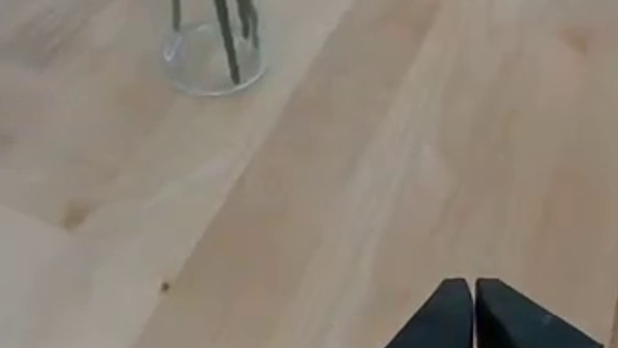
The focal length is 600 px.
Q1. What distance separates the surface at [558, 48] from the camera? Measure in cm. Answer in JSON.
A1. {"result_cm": 34.9}

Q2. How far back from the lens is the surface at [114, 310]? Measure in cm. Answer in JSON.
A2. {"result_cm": 25.4}

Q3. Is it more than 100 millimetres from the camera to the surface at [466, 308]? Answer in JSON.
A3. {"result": false}

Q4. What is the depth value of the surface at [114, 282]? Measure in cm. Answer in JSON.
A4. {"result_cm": 26.0}

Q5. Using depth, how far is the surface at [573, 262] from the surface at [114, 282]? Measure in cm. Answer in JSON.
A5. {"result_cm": 20.7}

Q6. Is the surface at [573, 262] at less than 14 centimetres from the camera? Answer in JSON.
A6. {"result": false}

